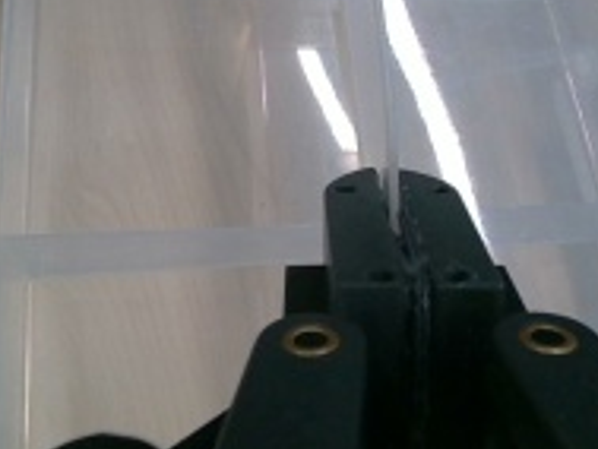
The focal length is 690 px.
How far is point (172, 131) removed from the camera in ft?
0.994

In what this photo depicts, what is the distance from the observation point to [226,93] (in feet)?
1.027

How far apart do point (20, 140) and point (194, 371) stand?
121 millimetres

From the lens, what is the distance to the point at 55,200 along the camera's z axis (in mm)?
284

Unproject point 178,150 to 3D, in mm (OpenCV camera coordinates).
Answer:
(-52, -33, 300)

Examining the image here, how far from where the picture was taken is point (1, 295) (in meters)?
0.276

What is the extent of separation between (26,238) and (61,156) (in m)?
0.037

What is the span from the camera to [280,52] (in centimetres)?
32.3

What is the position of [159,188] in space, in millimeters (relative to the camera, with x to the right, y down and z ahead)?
(-58, -16, 293)

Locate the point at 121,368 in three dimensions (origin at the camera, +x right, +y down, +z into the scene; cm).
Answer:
(-6.9, 5.6, 27.5)

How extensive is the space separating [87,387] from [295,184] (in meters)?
0.117

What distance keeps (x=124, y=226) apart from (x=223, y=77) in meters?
0.083

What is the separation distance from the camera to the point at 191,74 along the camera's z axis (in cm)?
31.4

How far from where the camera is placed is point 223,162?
0.988ft

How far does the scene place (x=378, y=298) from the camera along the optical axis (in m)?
0.078

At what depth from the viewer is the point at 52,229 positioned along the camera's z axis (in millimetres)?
282

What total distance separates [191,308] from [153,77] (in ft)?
0.347
